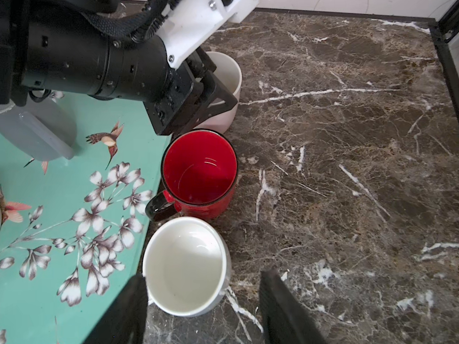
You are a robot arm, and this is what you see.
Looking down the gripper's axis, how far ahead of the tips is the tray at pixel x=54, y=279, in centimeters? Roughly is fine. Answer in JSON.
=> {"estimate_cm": 14}
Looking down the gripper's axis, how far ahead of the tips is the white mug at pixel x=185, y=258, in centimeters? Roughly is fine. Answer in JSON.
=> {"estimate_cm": 11}
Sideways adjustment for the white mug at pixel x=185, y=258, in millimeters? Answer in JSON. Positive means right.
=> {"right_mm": -18}
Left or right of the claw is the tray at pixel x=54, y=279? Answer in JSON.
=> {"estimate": "left"}
